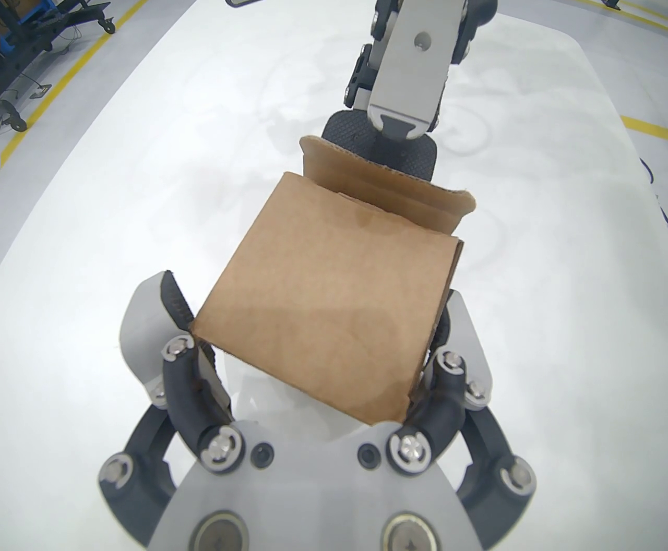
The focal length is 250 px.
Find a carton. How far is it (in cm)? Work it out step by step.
Location: (335, 307)
Edges: (293, 386), (374, 164)
Span in pixels = √((374 − 293)² + (386 − 164)²) = 236 px
Physical span ≈ 8.1 cm
Distance = focal length × physical span ÷ span in pixels = 250 × 8.1 ÷ 236 = 8.6 cm
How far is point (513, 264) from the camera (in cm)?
18.6
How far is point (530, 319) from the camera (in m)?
0.171
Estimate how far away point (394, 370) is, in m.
0.082
